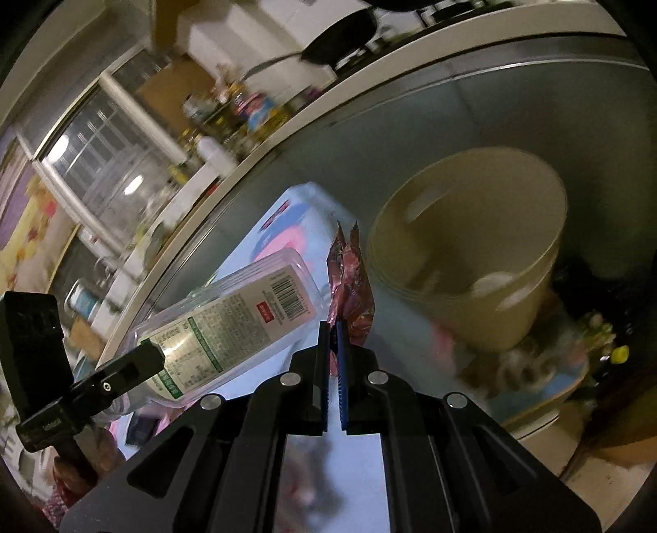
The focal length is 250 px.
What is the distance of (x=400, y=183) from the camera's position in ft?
2.011

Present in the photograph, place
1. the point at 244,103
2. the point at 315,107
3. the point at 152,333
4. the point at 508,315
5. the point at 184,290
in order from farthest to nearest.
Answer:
1. the point at 244,103
2. the point at 184,290
3. the point at 315,107
4. the point at 508,315
5. the point at 152,333

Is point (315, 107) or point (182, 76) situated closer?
point (315, 107)

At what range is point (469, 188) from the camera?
285 mm

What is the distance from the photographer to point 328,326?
0.371ft

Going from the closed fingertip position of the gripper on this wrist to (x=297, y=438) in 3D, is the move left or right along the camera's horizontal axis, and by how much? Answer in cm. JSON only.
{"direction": "left", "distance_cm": 2.5}

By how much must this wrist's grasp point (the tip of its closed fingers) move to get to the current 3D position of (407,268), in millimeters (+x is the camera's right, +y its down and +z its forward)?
(92, -35, 169)

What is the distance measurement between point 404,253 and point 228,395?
0.262 m

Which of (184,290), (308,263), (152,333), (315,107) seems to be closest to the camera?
(152,333)

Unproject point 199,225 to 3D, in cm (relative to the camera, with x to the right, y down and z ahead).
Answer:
(-47.4, -15.4, 81.6)

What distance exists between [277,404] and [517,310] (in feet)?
0.704

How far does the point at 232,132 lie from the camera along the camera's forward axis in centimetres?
113.2

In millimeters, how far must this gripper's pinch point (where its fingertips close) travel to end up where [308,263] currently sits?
152

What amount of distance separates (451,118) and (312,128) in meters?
0.429

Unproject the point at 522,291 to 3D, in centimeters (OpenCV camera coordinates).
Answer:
(15.1, 1.9, 15.6)

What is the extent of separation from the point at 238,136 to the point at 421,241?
1.225m

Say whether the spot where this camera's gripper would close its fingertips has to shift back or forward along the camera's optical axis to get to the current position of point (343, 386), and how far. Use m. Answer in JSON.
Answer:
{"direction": "back", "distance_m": 0.054}

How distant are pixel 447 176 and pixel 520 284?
19.9cm

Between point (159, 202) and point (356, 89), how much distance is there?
125.1 centimetres

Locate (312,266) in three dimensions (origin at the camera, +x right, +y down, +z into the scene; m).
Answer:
(-0.019, -0.002, 0.266)

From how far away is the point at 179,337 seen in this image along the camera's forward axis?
0.119 m

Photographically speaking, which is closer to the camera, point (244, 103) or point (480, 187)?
point (480, 187)

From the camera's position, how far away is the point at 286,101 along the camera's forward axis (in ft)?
3.559

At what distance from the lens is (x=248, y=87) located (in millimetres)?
945

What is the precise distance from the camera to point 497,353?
282mm

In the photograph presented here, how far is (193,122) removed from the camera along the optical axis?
1066 mm

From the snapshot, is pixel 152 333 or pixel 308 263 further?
pixel 308 263
